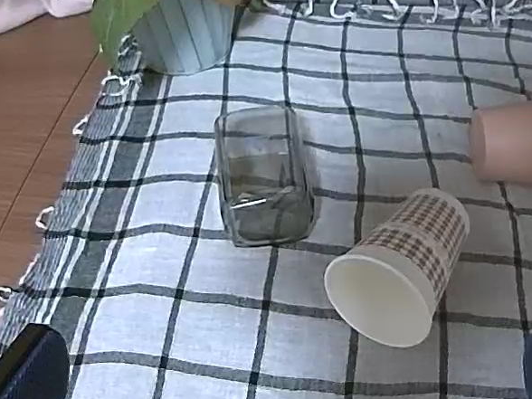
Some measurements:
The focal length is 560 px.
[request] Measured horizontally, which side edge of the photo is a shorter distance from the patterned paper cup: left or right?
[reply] right
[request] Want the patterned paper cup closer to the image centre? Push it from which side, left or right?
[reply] right
